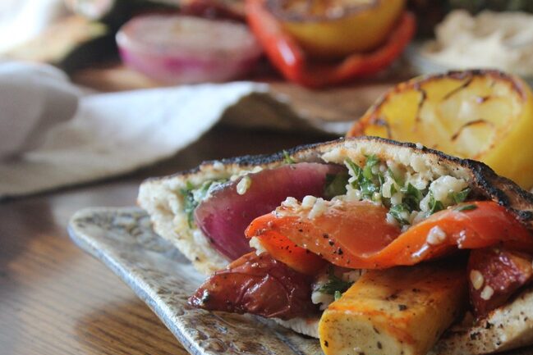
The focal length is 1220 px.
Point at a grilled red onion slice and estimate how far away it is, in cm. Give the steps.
Position in the image: (256, 202)
Edges: (202, 229), (340, 166)
Span in pixels = sqrt((340 - 202)^2 + (229 - 166)^2) = 152 px
True span ≈ 5.2 cm
Distance from the camera = focal length * true span / span in pixels = 1220 * 5.2 / 152 = 41.7 cm
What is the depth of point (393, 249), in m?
0.36
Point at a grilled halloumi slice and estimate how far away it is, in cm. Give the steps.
Position in the image: (394, 314)
Edges: (320, 342), (465, 284)
Span in pixels = sqrt((465 - 320)^2 + (342 - 284)^2) = 156 px
True span ≈ 4.5 cm
Distance from the camera = focal length * true span / span in pixels = 1220 * 4.5 / 156 = 35.2 cm
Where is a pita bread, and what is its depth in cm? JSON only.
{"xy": [512, 325], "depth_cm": 34.7}
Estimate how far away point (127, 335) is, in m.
0.41
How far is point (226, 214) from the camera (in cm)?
42.1
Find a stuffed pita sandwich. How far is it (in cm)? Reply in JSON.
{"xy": [392, 252], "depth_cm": 36.4}
